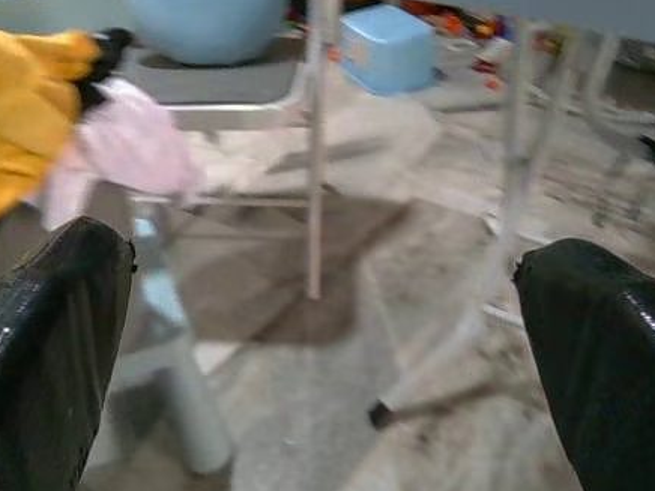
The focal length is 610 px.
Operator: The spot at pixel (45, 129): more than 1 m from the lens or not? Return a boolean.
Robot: false
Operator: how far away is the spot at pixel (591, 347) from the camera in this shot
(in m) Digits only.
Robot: 0.084
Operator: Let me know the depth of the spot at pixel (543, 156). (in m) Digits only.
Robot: 0.926
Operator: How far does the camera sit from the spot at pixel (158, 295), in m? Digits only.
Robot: 0.819
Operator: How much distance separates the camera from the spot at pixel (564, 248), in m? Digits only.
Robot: 0.099
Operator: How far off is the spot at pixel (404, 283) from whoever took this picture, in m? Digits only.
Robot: 1.249
